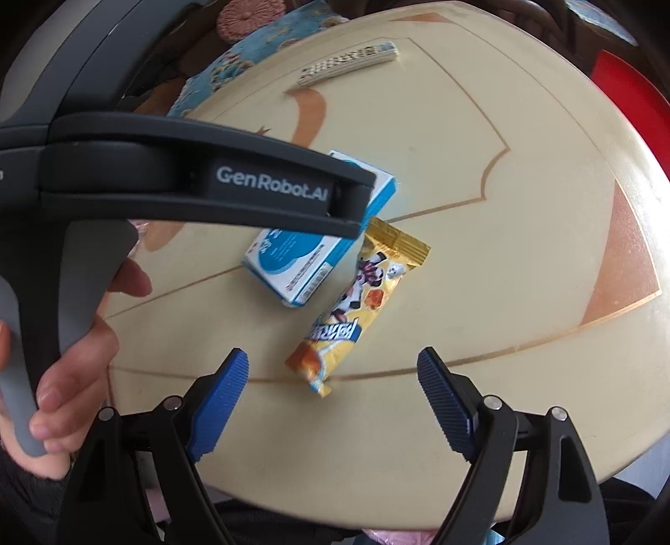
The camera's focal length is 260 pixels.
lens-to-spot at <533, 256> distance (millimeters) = 126
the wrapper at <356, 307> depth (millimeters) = 140
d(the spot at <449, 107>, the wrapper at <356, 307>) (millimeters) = 206
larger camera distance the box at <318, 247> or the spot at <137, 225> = spot at <137, 225>
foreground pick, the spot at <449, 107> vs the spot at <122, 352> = spot at <449, 107>
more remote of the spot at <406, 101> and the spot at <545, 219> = spot at <406, 101>
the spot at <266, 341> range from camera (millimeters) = 192
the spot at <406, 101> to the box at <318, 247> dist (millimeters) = 182
